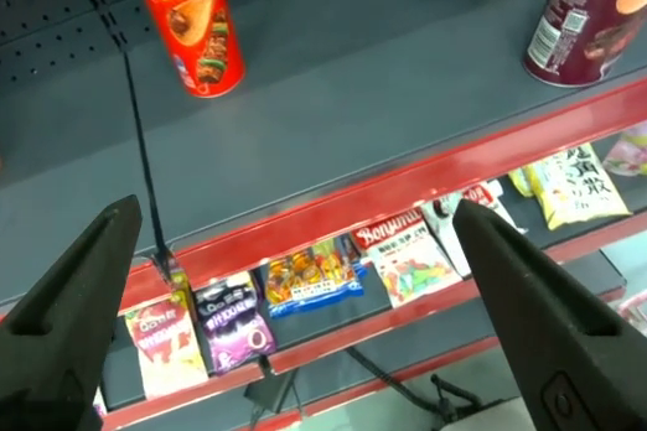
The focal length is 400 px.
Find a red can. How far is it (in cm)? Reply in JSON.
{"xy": [193, 20], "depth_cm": 33.4}
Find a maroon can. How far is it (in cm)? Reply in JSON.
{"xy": [585, 31], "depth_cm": 29.2}
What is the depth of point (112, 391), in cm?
69.7
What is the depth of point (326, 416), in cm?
103.3
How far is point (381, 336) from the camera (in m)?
1.027
